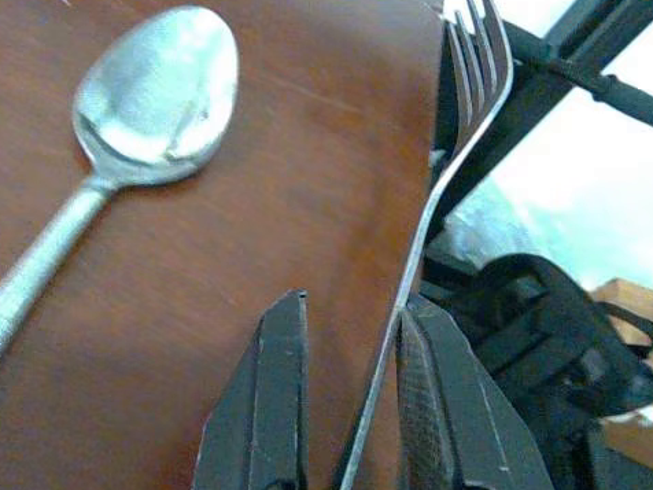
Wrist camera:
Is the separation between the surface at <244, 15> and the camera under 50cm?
yes
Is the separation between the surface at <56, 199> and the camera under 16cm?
yes
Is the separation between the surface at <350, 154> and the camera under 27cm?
yes
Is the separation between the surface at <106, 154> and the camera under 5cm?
no
